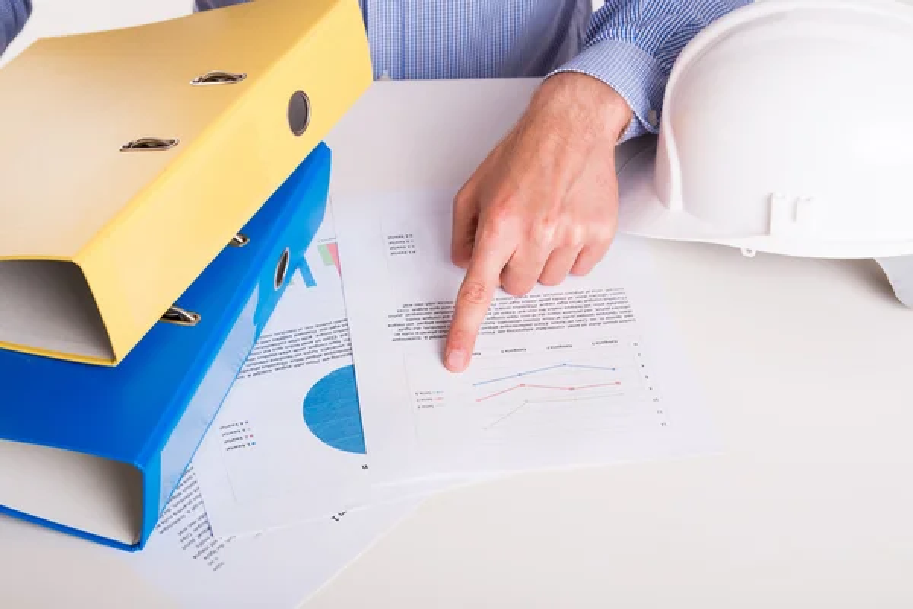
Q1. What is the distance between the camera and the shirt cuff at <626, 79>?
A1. Around 37.5 inches

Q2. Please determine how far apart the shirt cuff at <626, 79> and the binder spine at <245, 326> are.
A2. Around 13.3 inches

